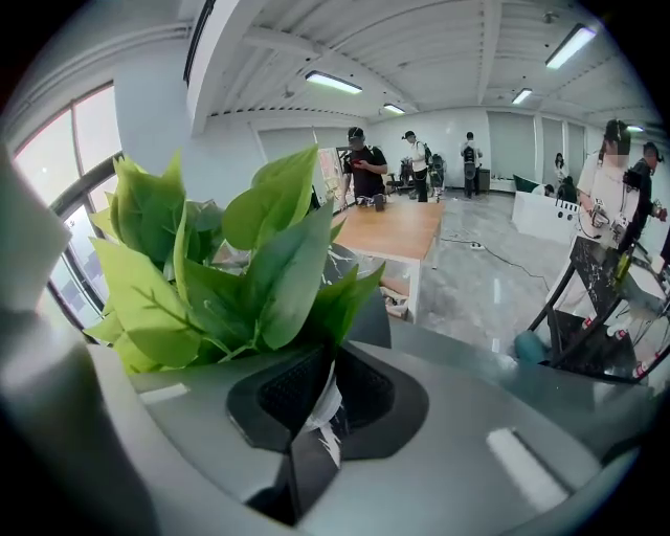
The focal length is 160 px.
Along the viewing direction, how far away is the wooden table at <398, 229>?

roughly 1.06 m

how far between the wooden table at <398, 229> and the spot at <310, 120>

roughly 4.31 m

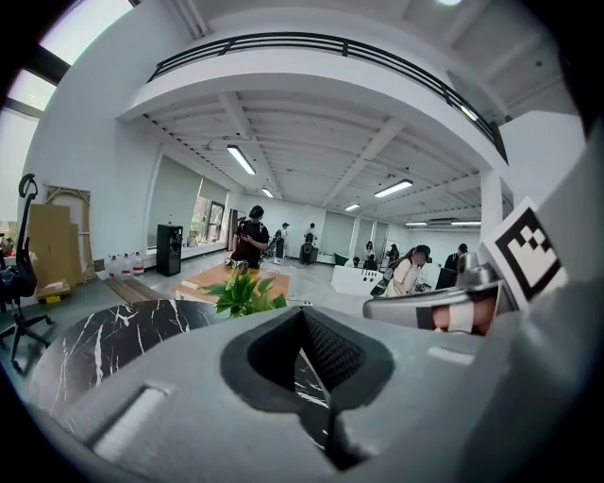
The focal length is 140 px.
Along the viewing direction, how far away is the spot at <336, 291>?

roughly 3.73 m

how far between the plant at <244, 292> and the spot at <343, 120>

roughly 2.19 m

